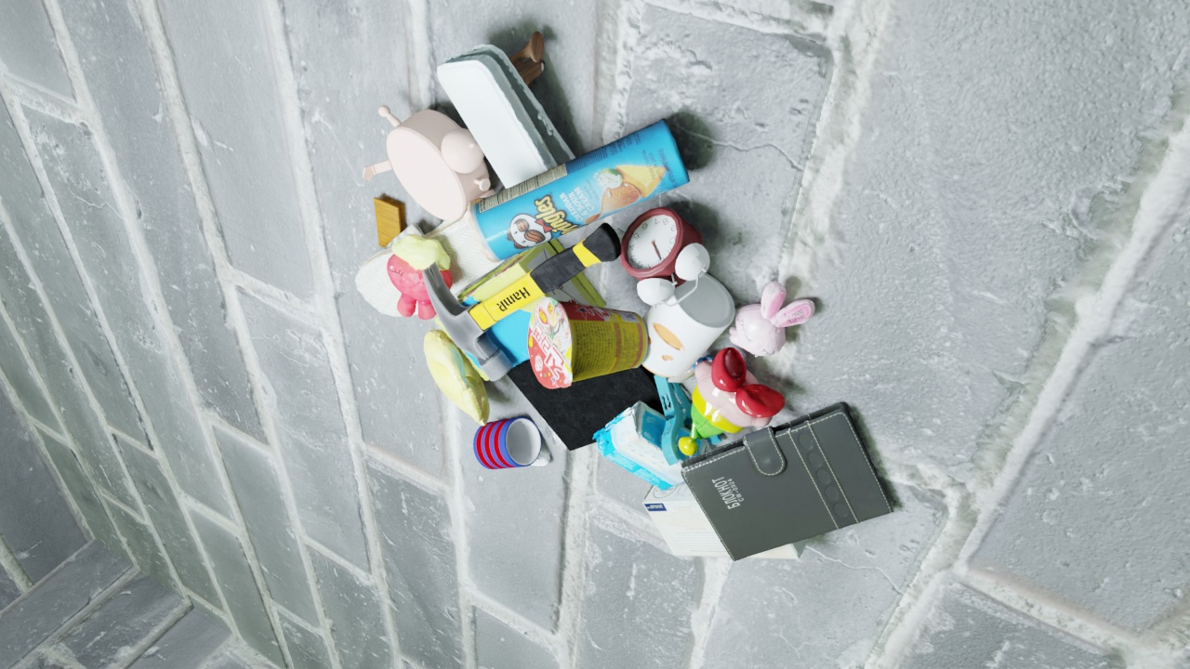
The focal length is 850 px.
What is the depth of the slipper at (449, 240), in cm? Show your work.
Edges: (365, 301), (480, 230)
Actual size across the line of sight: about 18.5 cm
Size in the image = sqrt((480 - 365)^2 + (301 - 230)^2) = 135 px
Depth = focal length * actual size / size in the image = 850 * 18.5 / 135 = 116.5 cm
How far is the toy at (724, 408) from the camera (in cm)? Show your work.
Edges: (677, 443), (785, 401)
Actual size across the line of sight: about 13.8 cm
Size in the image = sqrt((785 - 677)^2 + (443 - 401)^2) = 116 px
Depth = focal length * actual size / size in the image = 850 * 13.8 / 116 = 101.1 cm
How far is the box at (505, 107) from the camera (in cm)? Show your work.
Edges: (464, 53), (540, 173)
Actual size across the line of sight: about 15.7 cm
Size in the image = sqrt((540 - 464)^2 + (173 - 53)^2) = 142 px
Depth = focal length * actual size / size in the image = 850 * 15.7 / 142 = 94.0 cm
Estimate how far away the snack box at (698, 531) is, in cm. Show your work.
Edges: (652, 486), (796, 559)
Actual size across the line of sight: about 21.8 cm
Size in the image = sqrt((796 - 652)^2 + (559 - 486)^2) = 161 px
Depth = focal length * actual size / size in the image = 850 * 21.8 / 161 = 115.1 cm
